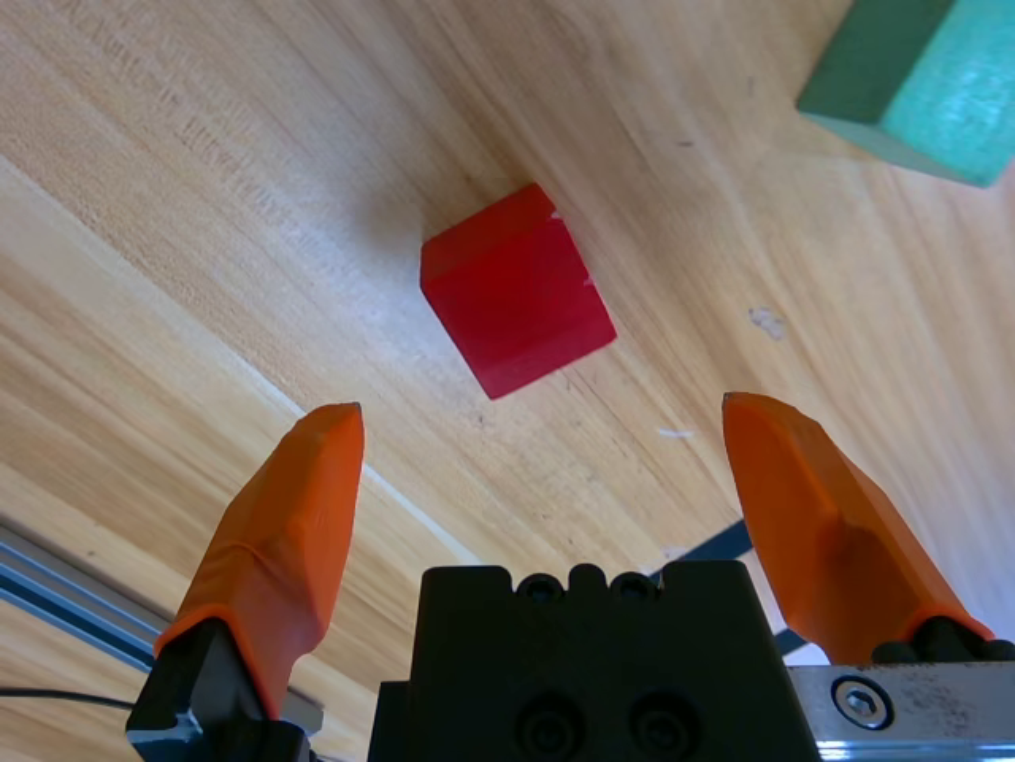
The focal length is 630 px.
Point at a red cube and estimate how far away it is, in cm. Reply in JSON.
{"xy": [509, 286], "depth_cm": 15.9}
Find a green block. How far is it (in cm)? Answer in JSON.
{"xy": [911, 83], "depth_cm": 14.6}
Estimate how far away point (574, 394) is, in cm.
22.6
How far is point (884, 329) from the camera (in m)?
0.23
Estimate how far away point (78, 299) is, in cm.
19.0
